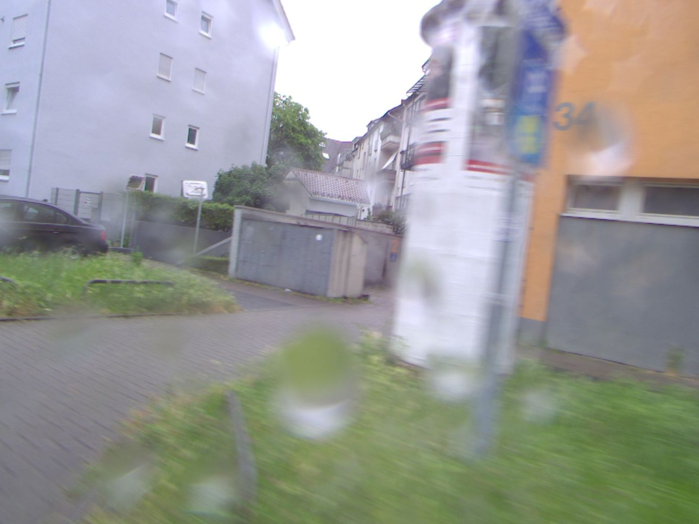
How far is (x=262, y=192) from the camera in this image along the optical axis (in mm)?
24646

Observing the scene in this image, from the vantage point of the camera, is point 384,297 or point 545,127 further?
point 384,297

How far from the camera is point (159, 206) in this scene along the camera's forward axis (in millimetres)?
18865

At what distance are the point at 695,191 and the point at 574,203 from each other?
6.33 feet

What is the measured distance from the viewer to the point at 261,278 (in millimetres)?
13615

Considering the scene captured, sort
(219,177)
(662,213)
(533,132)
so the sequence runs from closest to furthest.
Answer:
(533,132) → (662,213) → (219,177)

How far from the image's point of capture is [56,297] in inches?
284

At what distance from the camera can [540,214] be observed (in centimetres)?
953

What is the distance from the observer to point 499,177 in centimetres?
530

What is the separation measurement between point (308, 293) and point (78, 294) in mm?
5752

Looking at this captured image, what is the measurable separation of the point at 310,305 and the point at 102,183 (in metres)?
16.7

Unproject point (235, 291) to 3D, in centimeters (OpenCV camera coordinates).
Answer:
(-249, 61, 1162)

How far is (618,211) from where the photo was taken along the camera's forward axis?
9.05 metres

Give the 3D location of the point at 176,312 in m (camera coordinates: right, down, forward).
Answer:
(-2.68, 0.75, 8.33)

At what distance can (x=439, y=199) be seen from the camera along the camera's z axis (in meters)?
5.50

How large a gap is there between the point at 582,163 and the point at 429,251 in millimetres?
5131

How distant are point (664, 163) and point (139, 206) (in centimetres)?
1596

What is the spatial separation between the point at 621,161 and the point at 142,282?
8152mm

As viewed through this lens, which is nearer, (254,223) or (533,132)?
(533,132)

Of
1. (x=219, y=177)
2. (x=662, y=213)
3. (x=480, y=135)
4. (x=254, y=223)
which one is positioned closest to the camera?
(x=480, y=135)

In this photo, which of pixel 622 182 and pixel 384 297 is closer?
pixel 622 182

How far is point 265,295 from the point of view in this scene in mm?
11507

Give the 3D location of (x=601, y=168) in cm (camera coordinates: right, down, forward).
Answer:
(439, -158, 890)
